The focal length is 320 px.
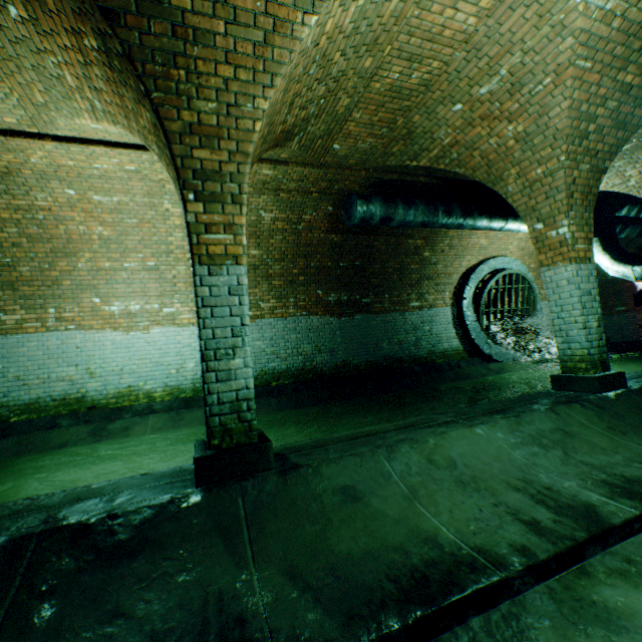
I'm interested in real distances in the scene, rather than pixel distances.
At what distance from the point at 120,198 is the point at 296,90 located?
14.1ft

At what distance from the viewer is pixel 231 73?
2705 millimetres

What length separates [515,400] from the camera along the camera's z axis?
4406 millimetres

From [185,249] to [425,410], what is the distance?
20.3 feet

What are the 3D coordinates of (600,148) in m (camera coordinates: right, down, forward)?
(3.89, -2.39, 4.47)

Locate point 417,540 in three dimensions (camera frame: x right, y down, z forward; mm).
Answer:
(628, 1423, 2084)

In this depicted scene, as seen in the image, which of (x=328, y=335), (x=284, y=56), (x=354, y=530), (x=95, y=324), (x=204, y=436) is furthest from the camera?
(x=328, y=335)

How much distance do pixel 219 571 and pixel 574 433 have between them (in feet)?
11.9

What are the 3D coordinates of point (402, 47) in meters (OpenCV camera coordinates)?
(0.96, -3.20, 3.76)

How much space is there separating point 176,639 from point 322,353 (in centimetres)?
695

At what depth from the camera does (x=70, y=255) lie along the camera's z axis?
6.41 m

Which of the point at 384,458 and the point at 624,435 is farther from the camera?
the point at 624,435

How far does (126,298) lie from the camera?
6.93 m

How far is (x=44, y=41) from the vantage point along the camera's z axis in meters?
3.03

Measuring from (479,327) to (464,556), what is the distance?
9.13m

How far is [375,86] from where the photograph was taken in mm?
4289

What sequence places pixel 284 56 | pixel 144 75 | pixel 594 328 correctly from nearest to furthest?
1. pixel 144 75
2. pixel 284 56
3. pixel 594 328

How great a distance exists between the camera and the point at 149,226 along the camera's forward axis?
6590 millimetres

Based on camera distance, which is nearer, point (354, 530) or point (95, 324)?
point (354, 530)

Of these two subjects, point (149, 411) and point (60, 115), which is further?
point (149, 411)

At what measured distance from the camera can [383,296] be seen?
9195 millimetres

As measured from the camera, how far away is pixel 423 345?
9.54 meters

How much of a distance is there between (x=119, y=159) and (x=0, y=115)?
134 cm
